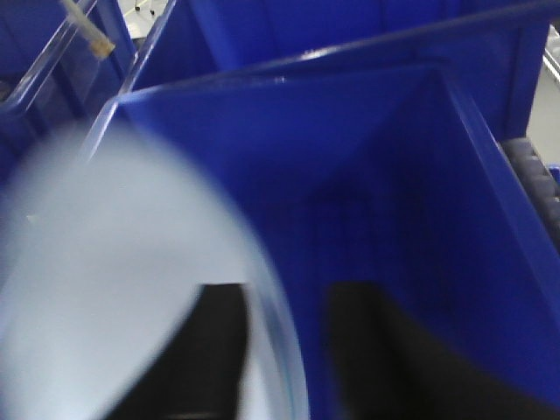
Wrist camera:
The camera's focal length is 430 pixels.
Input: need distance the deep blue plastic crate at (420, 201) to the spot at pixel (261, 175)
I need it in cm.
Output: 18.7 centimeters
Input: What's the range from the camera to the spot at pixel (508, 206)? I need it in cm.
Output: 27.3 centimeters
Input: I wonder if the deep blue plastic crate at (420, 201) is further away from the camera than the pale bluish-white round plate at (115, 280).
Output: Yep
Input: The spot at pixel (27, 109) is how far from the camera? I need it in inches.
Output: 20.6 inches
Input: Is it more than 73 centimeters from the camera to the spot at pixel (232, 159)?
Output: Nope
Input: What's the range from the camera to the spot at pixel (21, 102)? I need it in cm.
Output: 51.7 centimeters
